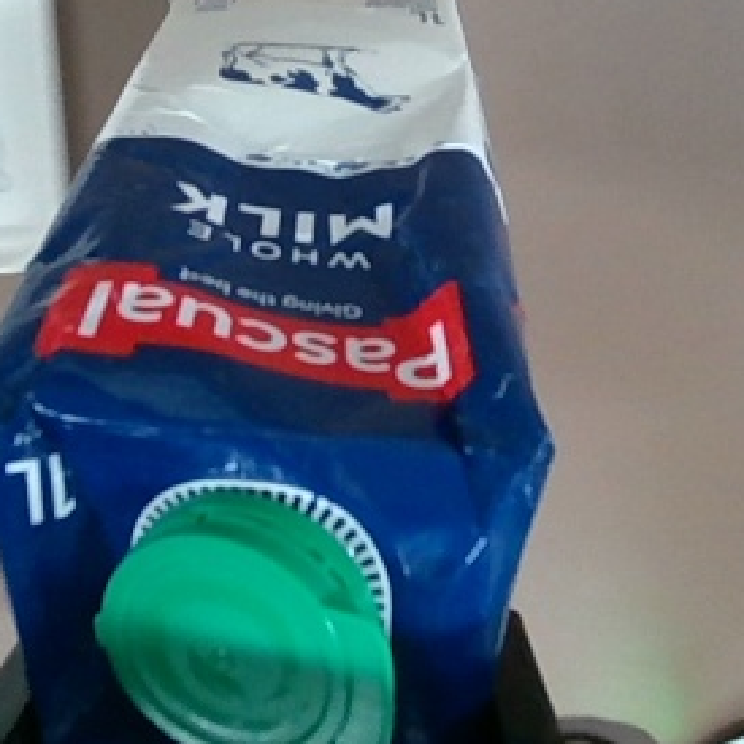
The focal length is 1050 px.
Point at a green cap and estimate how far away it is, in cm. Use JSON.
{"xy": [239, 620], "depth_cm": 11.4}
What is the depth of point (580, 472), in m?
0.532
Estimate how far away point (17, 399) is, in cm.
11.9
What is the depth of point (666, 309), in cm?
48.7
